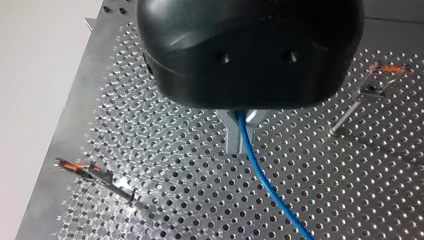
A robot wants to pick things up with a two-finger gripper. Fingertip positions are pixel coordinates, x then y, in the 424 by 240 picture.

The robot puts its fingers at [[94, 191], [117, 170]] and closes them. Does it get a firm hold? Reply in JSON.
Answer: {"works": true}

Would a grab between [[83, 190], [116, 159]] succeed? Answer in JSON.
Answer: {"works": true}

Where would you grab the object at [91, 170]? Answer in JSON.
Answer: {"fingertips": [[93, 190], [117, 170]]}

